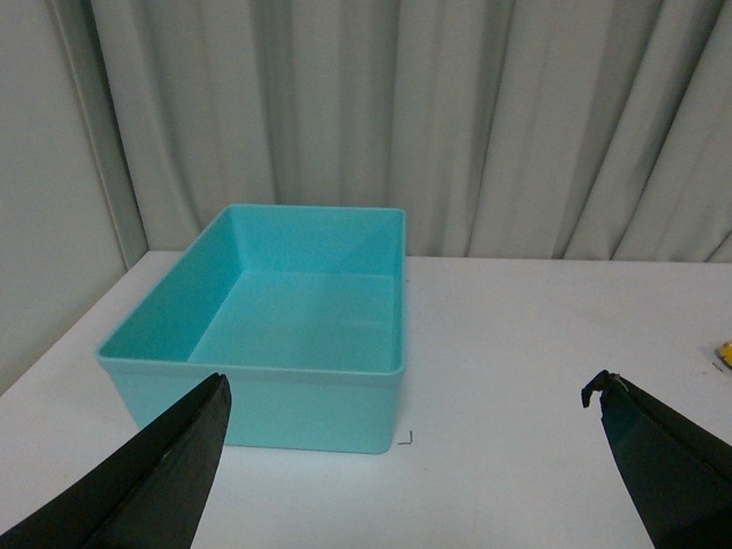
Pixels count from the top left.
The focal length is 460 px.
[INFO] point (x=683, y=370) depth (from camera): 48.5 cm
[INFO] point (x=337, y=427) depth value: 37.2 cm
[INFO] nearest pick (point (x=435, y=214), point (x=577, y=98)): Point (x=577, y=98)
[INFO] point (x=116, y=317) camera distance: 56.2 cm
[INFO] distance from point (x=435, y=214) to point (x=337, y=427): 36.8 cm
